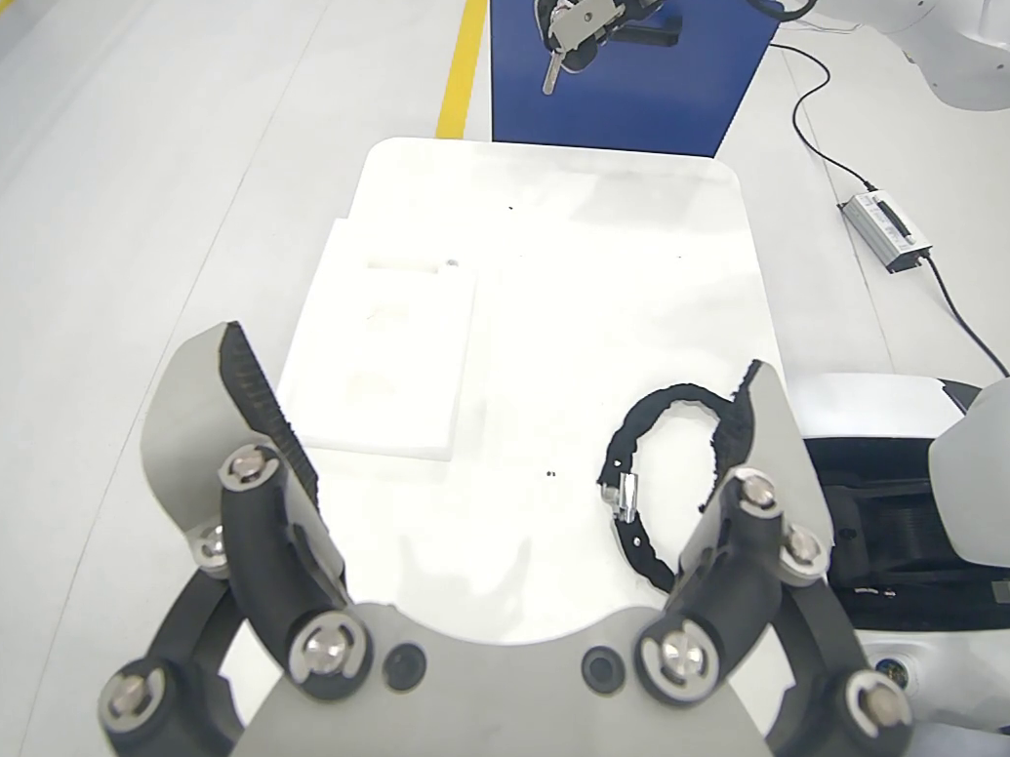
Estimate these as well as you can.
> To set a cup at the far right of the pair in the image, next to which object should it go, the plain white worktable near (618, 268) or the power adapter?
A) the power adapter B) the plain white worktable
A) the power adapter
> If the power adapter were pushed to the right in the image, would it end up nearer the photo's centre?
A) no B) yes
A) no
